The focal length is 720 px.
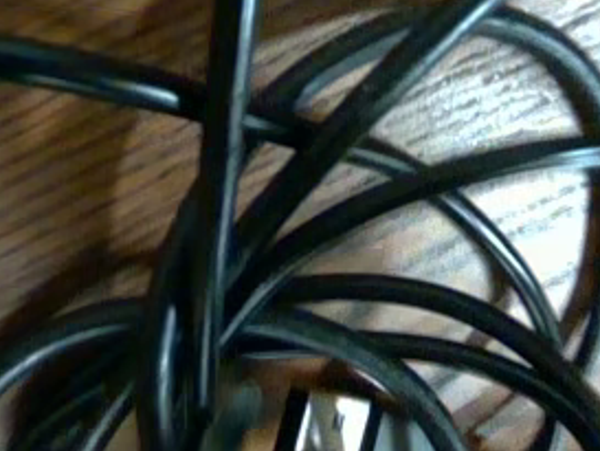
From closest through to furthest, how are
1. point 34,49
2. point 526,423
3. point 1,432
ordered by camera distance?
point 34,49, point 1,432, point 526,423

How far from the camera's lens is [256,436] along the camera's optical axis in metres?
0.105

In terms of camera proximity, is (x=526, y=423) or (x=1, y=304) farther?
(x=526, y=423)

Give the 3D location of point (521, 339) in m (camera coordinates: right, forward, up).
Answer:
(0.030, 0.098, -0.016)

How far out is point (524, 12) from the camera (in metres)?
0.088

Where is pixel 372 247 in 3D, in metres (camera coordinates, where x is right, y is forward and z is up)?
(0.010, 0.097, -0.003)

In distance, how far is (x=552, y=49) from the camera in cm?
9.1

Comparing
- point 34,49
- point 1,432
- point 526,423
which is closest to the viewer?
point 34,49

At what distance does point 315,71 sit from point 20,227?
0.123 feet

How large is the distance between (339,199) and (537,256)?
0.037 metres

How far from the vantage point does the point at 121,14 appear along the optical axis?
7.4 cm

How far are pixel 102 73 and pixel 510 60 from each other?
5.2cm

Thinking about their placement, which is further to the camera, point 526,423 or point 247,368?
point 526,423

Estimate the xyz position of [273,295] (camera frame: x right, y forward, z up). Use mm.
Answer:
(-3, 86, -9)

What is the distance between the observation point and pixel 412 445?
11.3 centimetres

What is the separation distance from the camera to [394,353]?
9.7 centimetres

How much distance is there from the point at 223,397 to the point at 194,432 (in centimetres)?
1.4

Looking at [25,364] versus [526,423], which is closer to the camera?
[25,364]

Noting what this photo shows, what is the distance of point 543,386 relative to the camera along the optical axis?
101 millimetres

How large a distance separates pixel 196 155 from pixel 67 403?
0.035 meters

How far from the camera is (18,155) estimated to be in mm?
76

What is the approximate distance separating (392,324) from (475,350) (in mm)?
13

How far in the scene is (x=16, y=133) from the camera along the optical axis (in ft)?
0.246
